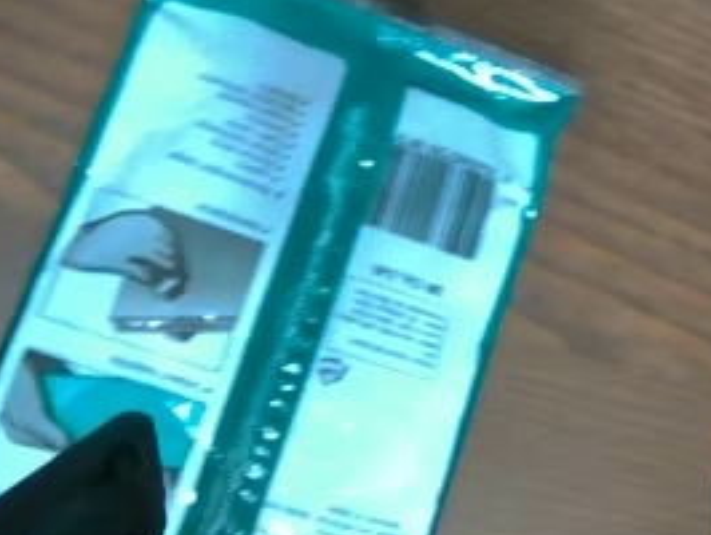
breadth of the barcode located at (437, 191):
3.3cm
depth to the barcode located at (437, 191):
26.9cm
